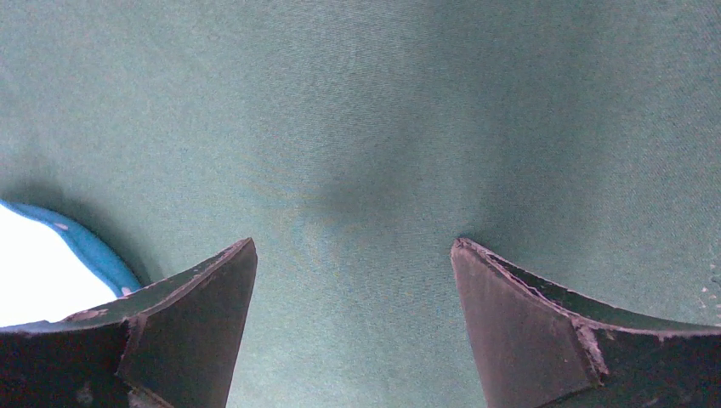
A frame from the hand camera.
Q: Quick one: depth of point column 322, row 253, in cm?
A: around 16.8 cm
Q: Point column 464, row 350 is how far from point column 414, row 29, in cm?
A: around 13.1 cm
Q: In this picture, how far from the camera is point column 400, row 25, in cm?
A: around 12.8 cm
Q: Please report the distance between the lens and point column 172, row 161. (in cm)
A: around 18.2 cm
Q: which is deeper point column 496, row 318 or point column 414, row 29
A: point column 414, row 29
